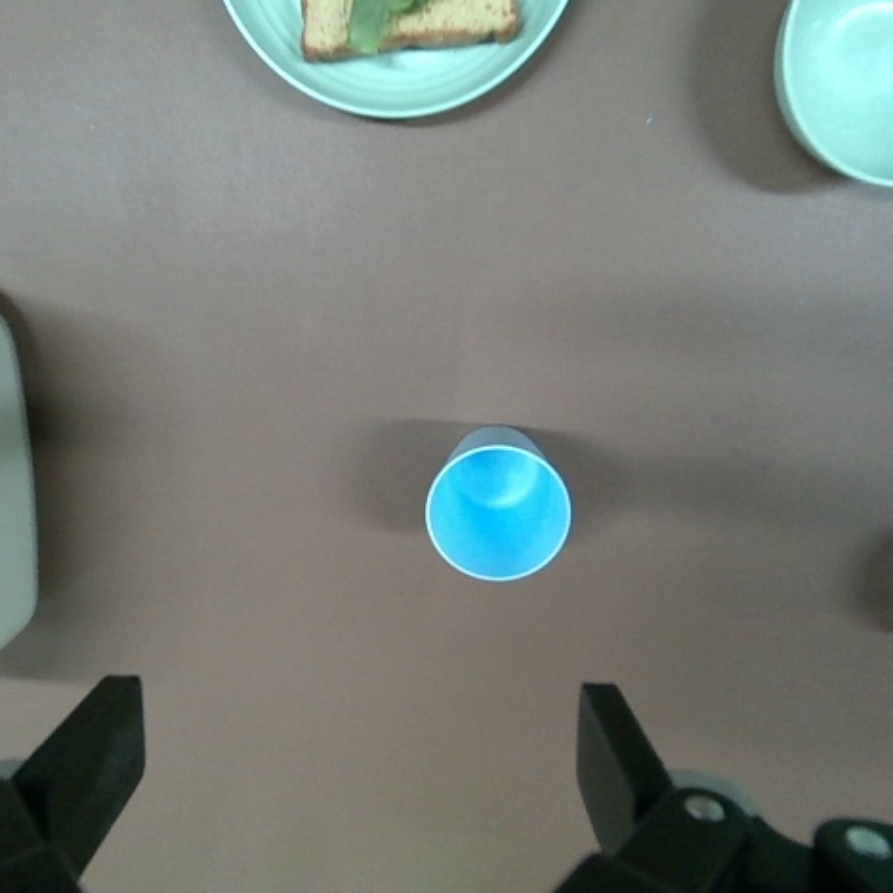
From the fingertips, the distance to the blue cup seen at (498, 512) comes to 31 cm.
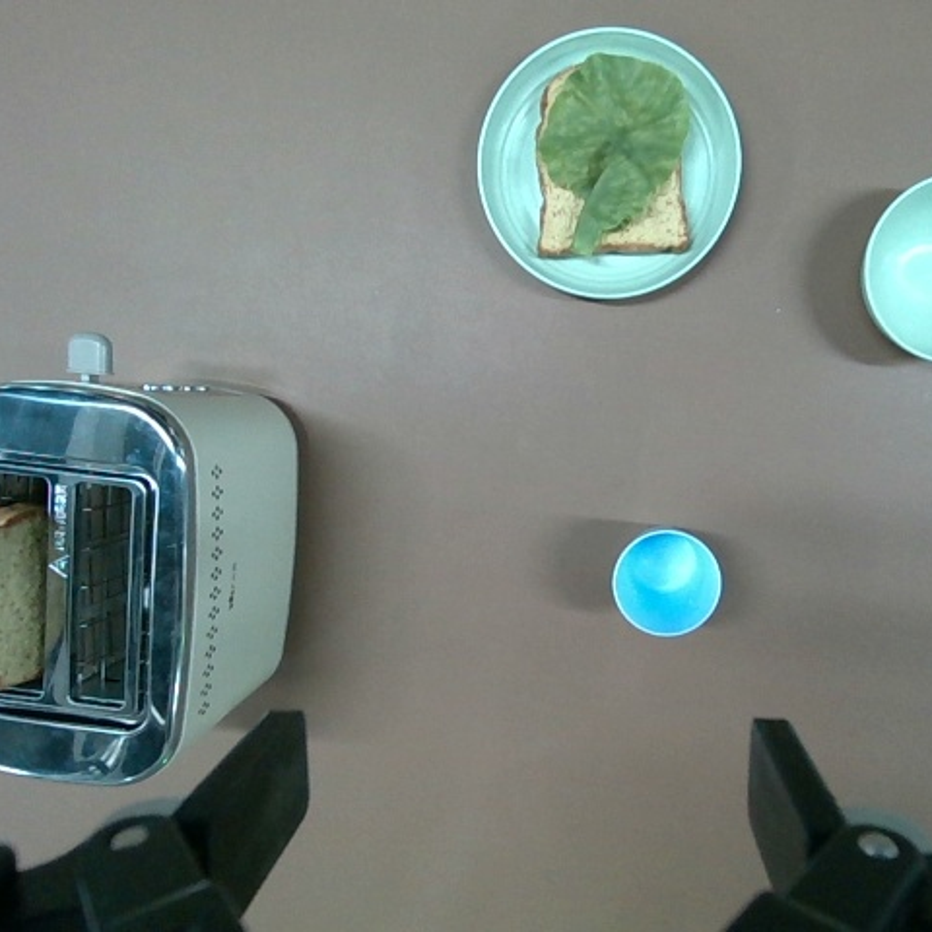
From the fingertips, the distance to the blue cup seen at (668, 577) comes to 45 cm.
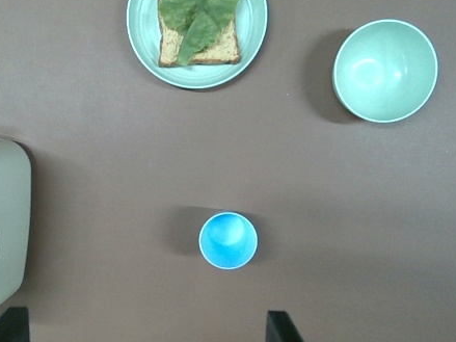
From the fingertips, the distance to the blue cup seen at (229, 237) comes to 45 cm.
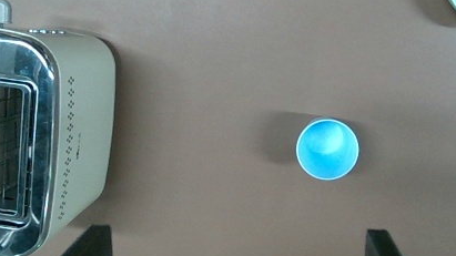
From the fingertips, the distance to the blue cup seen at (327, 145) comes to 45 cm.
